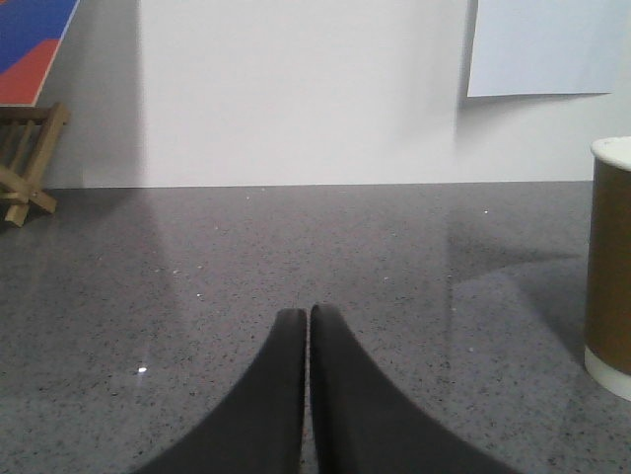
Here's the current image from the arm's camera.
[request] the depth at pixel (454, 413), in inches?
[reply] 9.6 inches
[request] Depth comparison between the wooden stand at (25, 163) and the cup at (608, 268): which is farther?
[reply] the wooden stand
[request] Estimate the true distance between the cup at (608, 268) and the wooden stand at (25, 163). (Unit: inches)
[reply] 24.2 inches
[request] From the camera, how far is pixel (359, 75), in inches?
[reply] 23.9 inches
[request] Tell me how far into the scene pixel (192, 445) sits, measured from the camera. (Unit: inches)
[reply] 2.5 inches
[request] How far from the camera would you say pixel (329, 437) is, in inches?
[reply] 3.1 inches
